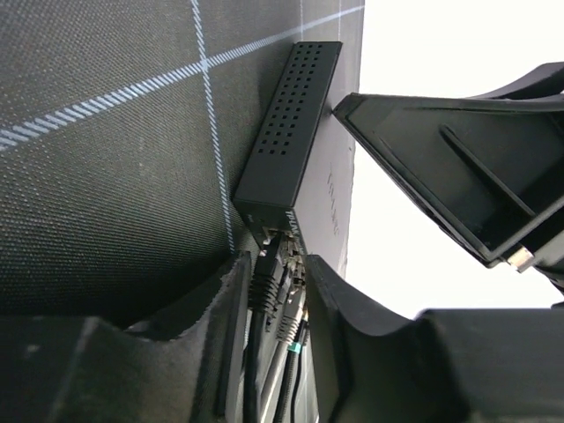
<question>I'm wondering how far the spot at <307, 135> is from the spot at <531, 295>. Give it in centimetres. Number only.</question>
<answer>64.8</answer>
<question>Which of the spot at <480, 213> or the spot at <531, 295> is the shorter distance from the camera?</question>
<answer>spot at <480, 213></answer>
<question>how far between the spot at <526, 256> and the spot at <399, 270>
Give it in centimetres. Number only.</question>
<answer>54.8</answer>
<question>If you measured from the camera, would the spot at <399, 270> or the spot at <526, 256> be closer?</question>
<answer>spot at <526, 256></answer>
